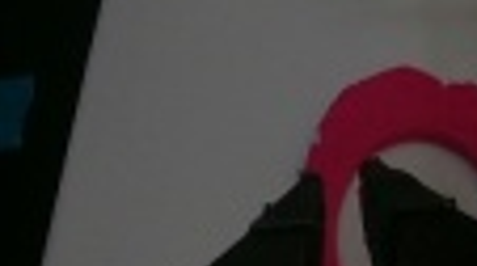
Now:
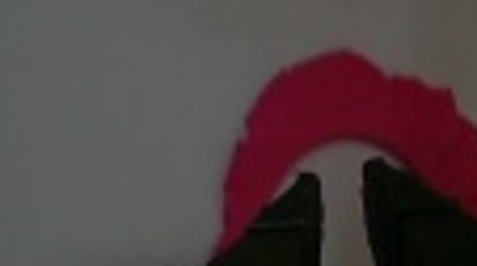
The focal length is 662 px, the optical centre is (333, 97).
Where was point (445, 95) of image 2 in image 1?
out of view
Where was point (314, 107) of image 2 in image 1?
[379, 114]
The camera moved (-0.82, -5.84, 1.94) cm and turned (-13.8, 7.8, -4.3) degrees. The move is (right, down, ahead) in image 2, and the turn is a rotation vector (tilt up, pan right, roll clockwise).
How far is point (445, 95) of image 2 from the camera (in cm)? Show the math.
In image 1: out of view, so can't triangulate
Depth ≈ 23.5 cm
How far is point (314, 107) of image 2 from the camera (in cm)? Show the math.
In image 1: (379, 114)
Lens distortion: small
Without the rotation = (379, 114) rotated by (13.8, -7.8, 4.3) degrees = (293, -48)
Disparity in y = -48 − 107 = -155 px
Pixels from centre = -48 − 97 = -145 px
Depth = (focal length × move down − pixels from centre × move ahead) / disparity = (662 × (-5.84) − (-145) × 1.94) / (-155) = (-3866.08 − (-281.3)) / (-155) = -3584.78 / (-155) = 23.1 cm
